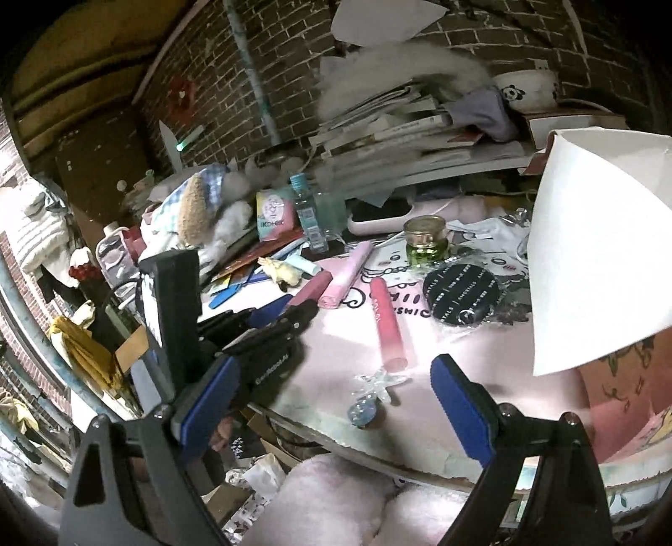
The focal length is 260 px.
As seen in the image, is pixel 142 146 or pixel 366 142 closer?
pixel 366 142

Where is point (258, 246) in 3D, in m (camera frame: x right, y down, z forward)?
(-0.137, -0.067, 0.436)

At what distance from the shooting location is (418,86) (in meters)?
0.31

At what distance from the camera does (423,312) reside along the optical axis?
21.2cm

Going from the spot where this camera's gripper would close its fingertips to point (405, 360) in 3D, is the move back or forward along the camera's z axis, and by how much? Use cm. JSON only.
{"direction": "forward", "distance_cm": 4.5}

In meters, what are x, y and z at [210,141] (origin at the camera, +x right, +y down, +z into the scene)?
(-0.570, -0.650, 0.942)

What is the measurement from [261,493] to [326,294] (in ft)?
2.52

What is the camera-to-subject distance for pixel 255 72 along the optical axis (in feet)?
1.90

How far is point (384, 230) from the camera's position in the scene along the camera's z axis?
0.34 m

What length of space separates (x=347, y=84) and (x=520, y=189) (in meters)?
0.38

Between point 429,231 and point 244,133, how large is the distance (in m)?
0.93

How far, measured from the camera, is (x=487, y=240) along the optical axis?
265mm

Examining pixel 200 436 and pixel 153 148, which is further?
pixel 153 148

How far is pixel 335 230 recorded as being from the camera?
0.39 m

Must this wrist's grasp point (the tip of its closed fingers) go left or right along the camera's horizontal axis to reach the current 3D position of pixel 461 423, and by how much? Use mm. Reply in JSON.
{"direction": "right", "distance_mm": 47}

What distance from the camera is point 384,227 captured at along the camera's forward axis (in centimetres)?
33.9

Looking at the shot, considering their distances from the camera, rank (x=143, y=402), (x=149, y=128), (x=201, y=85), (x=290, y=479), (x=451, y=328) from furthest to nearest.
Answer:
(x=149, y=128)
(x=201, y=85)
(x=290, y=479)
(x=451, y=328)
(x=143, y=402)

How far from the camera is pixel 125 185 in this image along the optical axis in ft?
3.56

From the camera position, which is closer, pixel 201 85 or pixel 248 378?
pixel 248 378

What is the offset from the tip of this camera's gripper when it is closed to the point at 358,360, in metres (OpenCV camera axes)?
(0.017, 0.023, 0.063)

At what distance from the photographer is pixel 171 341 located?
0.12 metres

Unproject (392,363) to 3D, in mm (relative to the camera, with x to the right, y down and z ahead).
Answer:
(41, 56, 176)

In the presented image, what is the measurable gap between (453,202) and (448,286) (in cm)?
16.0

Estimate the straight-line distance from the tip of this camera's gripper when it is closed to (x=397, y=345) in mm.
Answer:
68

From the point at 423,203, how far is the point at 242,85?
0.86 meters

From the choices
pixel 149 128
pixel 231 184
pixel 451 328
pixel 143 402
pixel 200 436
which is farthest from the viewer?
pixel 149 128

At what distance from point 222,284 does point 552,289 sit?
39.5 centimetres
